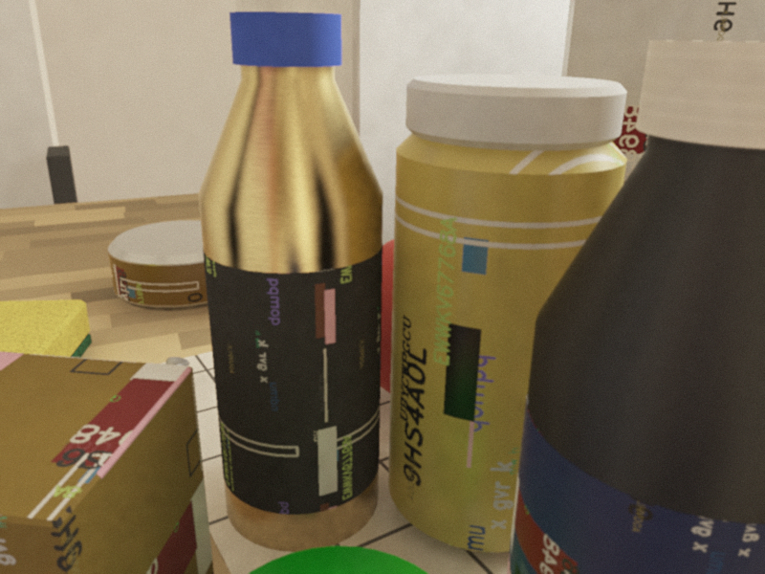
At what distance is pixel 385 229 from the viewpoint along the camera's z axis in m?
0.43

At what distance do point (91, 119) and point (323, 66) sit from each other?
3514 millimetres

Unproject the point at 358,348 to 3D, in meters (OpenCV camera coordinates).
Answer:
(-0.007, 0.018, 0.191)

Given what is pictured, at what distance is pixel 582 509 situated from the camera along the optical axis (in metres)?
0.10

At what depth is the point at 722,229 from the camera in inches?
3.48

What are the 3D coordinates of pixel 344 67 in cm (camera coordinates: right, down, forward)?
(-2.3, -13.5, 39.7)

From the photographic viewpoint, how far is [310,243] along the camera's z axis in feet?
0.56

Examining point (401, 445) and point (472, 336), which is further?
point (401, 445)

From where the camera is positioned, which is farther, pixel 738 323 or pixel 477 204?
pixel 477 204

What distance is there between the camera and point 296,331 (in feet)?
0.59

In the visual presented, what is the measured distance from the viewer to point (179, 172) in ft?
11.26

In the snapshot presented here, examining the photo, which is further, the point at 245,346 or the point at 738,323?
the point at 245,346

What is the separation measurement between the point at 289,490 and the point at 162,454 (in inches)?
2.23

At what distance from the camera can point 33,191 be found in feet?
6.98

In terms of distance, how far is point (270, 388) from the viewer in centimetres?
18.6

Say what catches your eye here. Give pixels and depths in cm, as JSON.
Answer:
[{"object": "can", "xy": [160, 266], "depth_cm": 37.4}]

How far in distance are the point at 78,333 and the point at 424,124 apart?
0.24 metres
